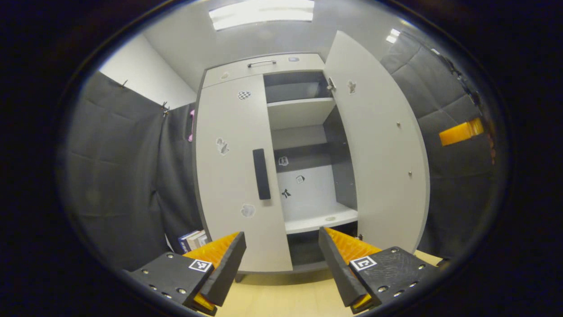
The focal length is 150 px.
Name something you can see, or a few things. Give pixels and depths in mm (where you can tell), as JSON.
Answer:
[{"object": "wooden table", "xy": [281, 299]}, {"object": "shoe cabinet", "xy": [263, 177], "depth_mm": 373}]

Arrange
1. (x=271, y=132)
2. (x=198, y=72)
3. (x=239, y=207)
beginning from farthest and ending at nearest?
(x=198, y=72), (x=271, y=132), (x=239, y=207)

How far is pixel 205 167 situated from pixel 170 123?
109.6cm

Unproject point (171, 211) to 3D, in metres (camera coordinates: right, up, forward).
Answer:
(-0.907, -0.486, 0.858)

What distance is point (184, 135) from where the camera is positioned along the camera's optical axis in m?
1.047

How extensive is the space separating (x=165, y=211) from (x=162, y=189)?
20.9cm

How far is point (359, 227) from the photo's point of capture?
0.390 metres

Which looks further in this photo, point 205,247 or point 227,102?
point 227,102

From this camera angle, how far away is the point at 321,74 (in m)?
0.499

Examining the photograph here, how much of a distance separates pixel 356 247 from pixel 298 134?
0.651m

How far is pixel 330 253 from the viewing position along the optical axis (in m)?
0.089

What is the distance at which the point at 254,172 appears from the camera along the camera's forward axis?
0.414 m

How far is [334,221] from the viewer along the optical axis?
0.419m

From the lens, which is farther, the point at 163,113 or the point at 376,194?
the point at 163,113

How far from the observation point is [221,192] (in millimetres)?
410

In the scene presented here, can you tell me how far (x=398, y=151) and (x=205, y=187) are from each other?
53.2cm

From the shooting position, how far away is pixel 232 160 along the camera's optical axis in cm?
42.2

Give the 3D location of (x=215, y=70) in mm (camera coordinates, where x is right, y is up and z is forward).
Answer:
(-302, 463, 497)
